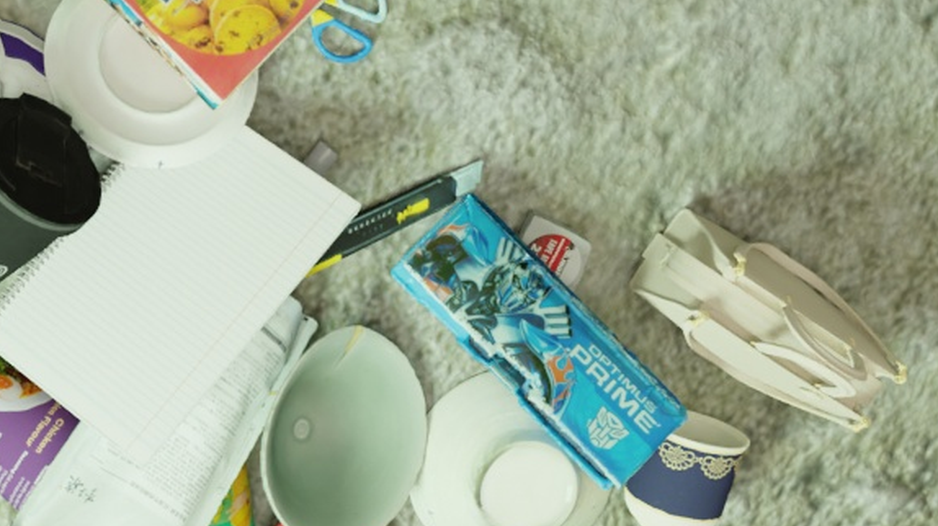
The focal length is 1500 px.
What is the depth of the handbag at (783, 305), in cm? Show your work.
Edge pixels: (650, 240), (880, 393)
Actual size parallel to the image plane ≈ 20.8 cm
Size in pixels = √((880 - 650)² + (393 - 240)²) = 276 px
Distance = focal length × actual size / size in pixels = 1500 × 20.8 / 276 = 113.0 cm
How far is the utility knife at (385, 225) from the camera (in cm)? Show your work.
Edge pixels: (308, 270), (479, 182)
Actual size parallel to the image plane ≈ 15.0 cm
Size in pixels = √((479 - 308)² + (270 - 182)²) = 192 px
Distance = focal length × actual size / size in pixels = 1500 × 15.0 / 192 = 117.2 cm
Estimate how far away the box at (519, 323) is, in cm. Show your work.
Edge pixels: (429, 229), (653, 454)
Actual size parallel to the image plane ≈ 24.3 cm
Size in pixels = √((653 - 429)² + (454 - 229)²) = 317 px
Distance = focal length × actual size / size in pixels = 1500 × 24.3 / 317 = 115.0 cm
